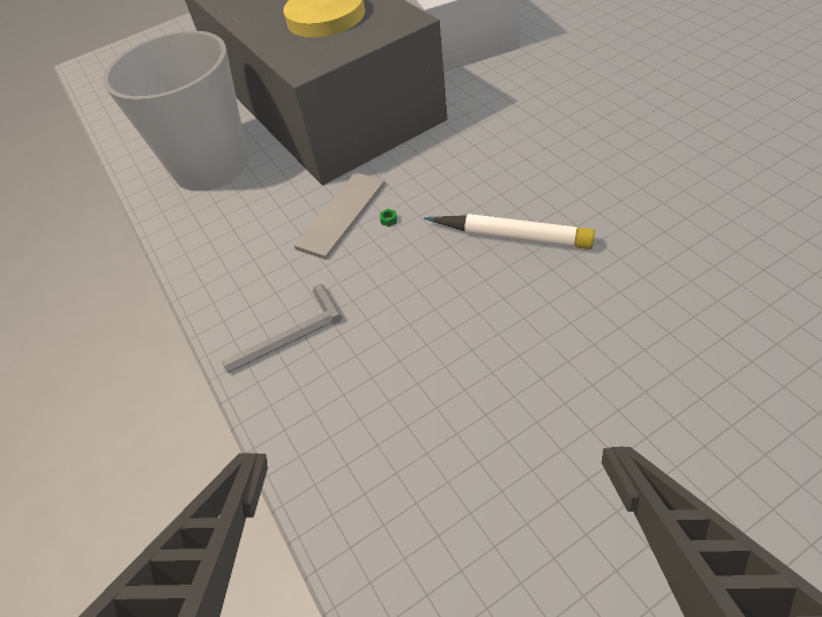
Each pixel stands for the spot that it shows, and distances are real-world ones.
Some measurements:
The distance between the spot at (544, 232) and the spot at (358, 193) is 4.8 inches.
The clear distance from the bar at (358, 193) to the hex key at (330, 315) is 0.9 inches.
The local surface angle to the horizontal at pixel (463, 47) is 90 deg.
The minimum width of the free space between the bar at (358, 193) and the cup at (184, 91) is 3.1 inches.
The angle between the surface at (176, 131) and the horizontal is 82 deg.
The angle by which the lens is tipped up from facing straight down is 39 deg.
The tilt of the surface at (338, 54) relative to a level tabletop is 0 deg.
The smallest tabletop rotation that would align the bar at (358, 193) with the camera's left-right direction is 62 deg.
